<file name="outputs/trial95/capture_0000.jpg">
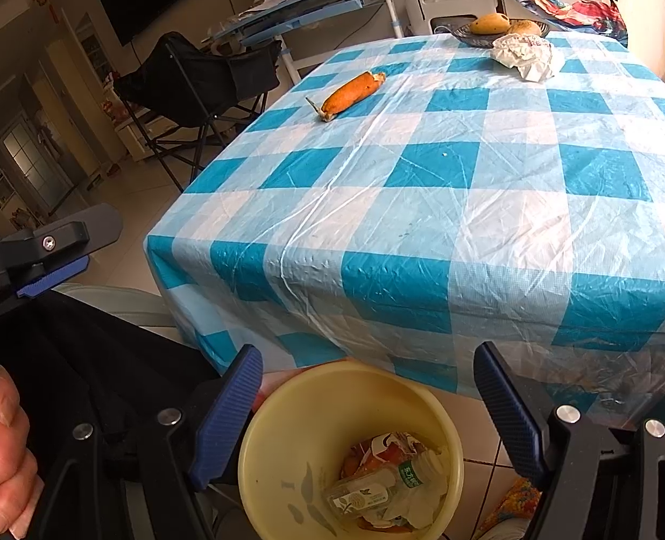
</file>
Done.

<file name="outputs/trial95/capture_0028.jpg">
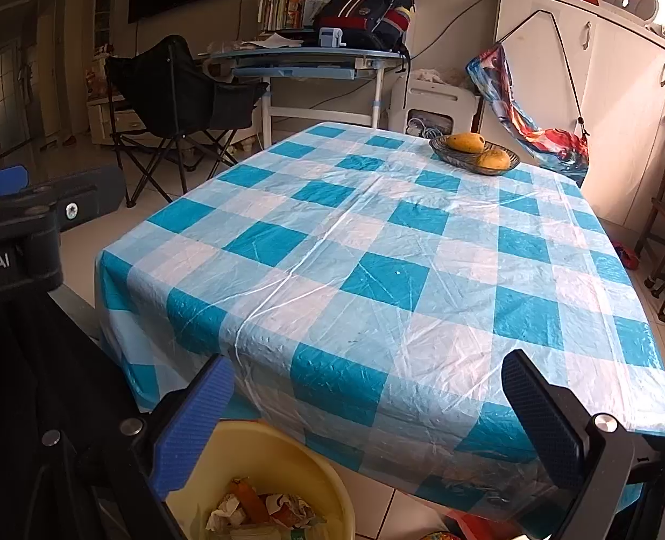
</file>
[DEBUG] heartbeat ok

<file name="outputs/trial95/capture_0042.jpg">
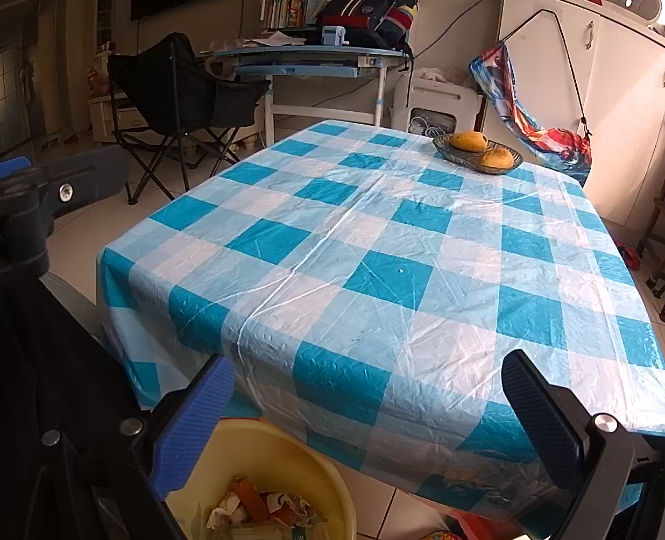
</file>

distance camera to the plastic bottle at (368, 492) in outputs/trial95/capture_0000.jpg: 0.358 m
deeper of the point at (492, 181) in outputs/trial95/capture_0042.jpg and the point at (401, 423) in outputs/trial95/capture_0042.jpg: the point at (492, 181) in outputs/trial95/capture_0042.jpg
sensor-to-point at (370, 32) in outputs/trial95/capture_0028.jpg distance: 0.937 m
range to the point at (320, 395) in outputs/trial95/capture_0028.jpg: 0.190 m
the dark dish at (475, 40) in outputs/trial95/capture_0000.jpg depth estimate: 0.350 m
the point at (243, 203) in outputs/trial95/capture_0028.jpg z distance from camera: 0.334 m
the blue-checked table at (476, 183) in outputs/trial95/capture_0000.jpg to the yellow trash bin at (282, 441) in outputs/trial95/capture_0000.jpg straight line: 0.332 m
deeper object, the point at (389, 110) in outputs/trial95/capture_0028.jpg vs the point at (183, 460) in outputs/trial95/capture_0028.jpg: the point at (389, 110) in outputs/trial95/capture_0028.jpg
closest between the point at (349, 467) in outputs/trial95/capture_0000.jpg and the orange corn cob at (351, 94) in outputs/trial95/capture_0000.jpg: the orange corn cob at (351, 94) in outputs/trial95/capture_0000.jpg
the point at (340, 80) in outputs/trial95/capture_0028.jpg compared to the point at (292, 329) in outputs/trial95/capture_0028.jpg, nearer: the point at (292, 329) in outputs/trial95/capture_0028.jpg
